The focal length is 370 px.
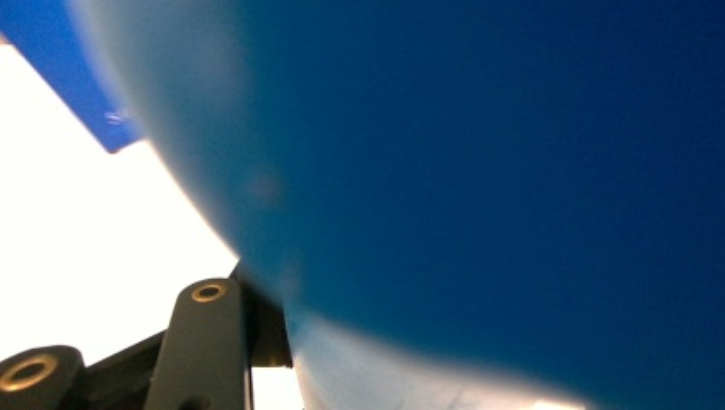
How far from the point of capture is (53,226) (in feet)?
0.930

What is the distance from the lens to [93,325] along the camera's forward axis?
237mm

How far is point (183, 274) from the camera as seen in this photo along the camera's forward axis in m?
0.255

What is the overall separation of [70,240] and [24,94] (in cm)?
21.8

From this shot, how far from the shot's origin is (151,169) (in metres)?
0.312

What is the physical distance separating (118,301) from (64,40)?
0.607 feet

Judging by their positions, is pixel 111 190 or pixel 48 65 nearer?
pixel 48 65

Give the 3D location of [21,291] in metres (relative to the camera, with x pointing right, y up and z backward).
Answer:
(-0.234, -0.060, -0.254)

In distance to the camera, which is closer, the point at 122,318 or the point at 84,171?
the point at 122,318

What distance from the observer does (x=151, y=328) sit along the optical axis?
23.4 cm

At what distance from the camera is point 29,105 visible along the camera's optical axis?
37.1 cm

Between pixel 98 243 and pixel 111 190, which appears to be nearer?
pixel 98 243

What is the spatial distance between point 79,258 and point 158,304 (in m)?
0.078

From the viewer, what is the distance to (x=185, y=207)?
288mm

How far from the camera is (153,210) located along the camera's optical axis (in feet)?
0.941

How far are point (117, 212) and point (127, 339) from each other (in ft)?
0.348

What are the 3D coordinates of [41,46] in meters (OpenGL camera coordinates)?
(-0.221, 0.109, -0.255)

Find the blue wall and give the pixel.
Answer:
[477,171]
